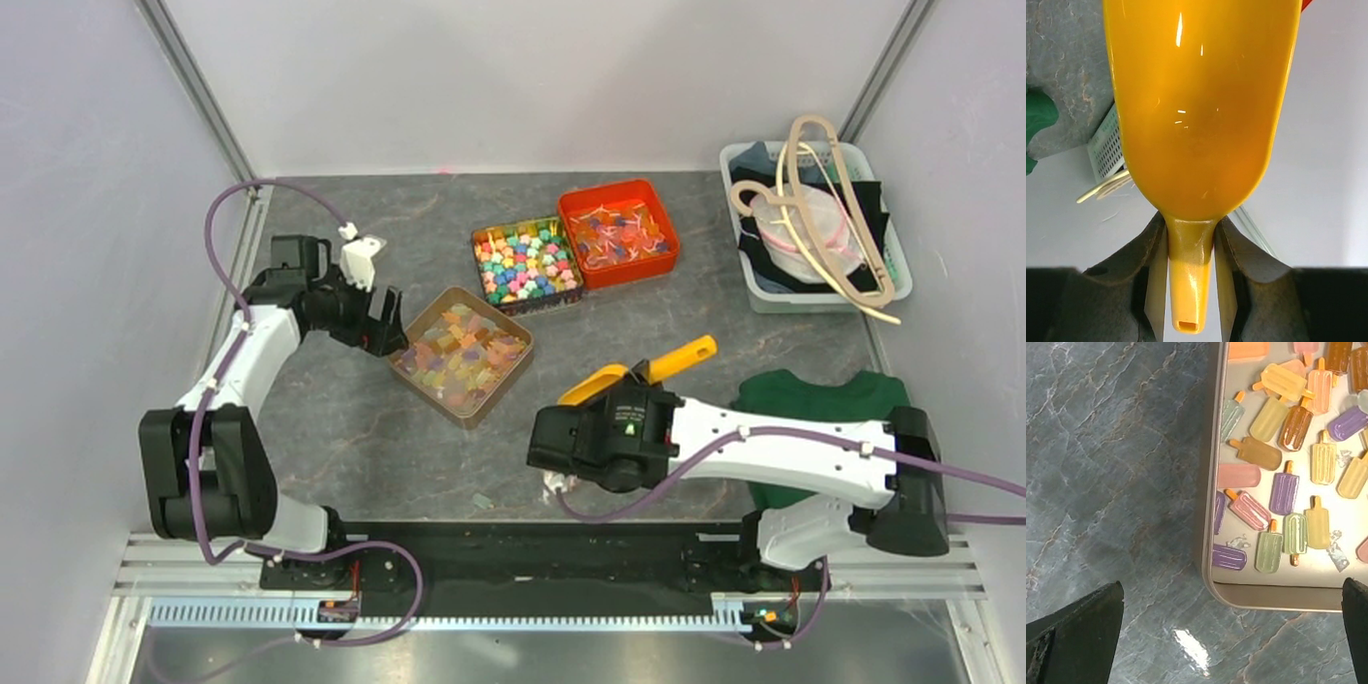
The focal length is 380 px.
end effector to the candies at pixel (1337,454) axial (inches): 5
the candies at pixel (1337,454) left/right from fingers (inches): right by 3
